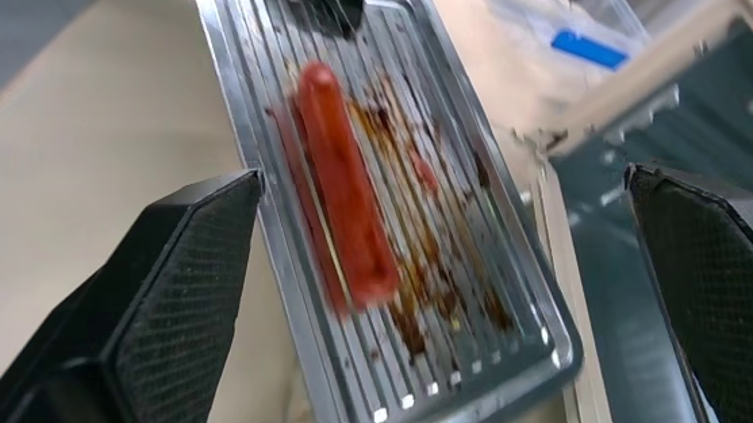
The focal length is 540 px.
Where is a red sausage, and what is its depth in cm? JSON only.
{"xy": [346, 191], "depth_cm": 21.1}
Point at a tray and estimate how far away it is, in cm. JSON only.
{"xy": [415, 376], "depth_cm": 20.7}
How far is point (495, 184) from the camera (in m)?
0.29
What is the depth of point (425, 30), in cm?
31.1
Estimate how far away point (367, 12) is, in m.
0.29
